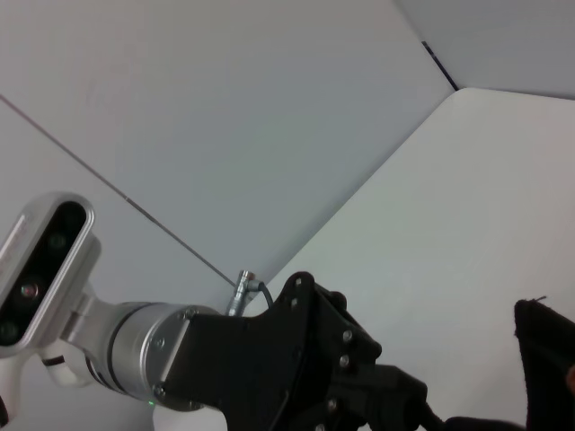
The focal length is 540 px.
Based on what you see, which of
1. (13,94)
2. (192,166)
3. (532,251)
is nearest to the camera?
(532,251)

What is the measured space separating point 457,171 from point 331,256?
0.587 feet

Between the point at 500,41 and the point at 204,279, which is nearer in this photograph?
the point at 500,41

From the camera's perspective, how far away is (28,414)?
706 millimetres

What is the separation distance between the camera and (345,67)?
70.2 cm

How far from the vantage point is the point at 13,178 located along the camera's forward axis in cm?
60.5

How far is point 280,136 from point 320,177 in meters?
0.081

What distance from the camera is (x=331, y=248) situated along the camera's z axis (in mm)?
678

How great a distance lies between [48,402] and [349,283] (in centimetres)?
42.5

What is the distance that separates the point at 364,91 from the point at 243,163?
0.187 meters

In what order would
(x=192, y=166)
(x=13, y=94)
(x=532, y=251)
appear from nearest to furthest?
(x=532, y=251) < (x=13, y=94) < (x=192, y=166)

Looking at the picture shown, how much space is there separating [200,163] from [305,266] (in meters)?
0.184

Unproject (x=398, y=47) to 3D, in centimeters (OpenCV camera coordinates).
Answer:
(13.7, -22.3, 71.8)

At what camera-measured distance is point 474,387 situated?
1.366 ft

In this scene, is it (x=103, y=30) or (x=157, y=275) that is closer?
(x=103, y=30)

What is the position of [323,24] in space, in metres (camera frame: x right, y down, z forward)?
(0.037, -0.238, 0.675)

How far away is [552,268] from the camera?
1.448 feet

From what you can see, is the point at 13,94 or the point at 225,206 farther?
the point at 225,206

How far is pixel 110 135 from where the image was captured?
0.626 metres

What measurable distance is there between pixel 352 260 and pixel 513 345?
239mm

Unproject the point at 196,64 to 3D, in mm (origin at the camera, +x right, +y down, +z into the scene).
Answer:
(-114, -178, 636)

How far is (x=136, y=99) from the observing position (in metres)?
0.624

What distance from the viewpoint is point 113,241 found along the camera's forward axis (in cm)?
66.7
